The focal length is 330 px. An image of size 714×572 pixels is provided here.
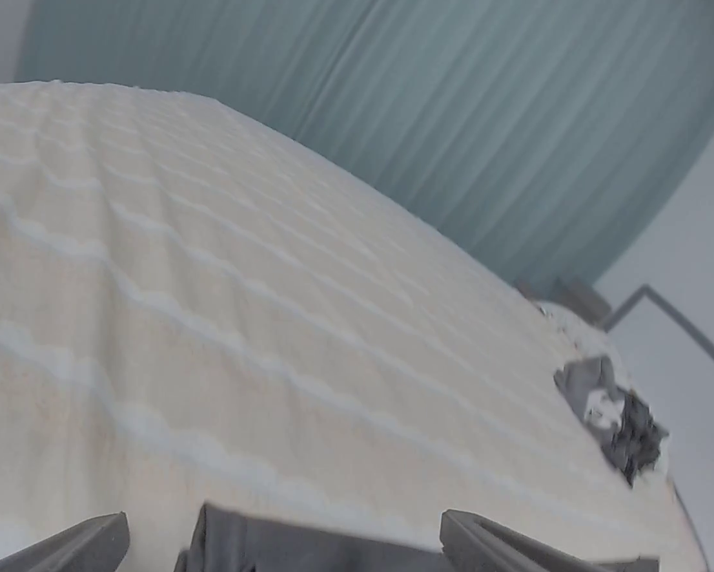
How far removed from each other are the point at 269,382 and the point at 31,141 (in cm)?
34.6

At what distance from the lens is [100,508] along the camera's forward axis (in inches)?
3.04

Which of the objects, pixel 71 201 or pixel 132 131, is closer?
pixel 71 201

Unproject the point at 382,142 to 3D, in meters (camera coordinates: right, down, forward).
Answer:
(0.126, -0.631, 1.483)

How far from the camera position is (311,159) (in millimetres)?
973

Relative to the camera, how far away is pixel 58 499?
6.9 cm

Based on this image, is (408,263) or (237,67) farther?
(237,67)

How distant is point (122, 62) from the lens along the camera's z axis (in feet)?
4.061

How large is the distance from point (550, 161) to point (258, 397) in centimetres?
177.1

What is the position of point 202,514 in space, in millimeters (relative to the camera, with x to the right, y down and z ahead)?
(-56, 85, 98)

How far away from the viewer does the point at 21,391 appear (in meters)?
0.086

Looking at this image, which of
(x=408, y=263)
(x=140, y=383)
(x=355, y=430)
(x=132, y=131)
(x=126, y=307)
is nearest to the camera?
(x=140, y=383)

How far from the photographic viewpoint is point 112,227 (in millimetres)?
199

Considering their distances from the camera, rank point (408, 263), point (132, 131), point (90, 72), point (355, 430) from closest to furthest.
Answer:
point (355, 430) < point (132, 131) < point (408, 263) < point (90, 72)

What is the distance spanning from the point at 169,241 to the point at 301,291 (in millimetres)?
118

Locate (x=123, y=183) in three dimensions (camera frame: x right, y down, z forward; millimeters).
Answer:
(-207, -105, 261)

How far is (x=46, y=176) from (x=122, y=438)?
0.801ft

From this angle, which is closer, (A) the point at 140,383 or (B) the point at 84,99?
(A) the point at 140,383

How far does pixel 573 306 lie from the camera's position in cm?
168.4

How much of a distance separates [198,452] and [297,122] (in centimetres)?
154.6

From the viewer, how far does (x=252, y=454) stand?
13.7 cm

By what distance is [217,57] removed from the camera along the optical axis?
1288mm

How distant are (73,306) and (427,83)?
158.2cm
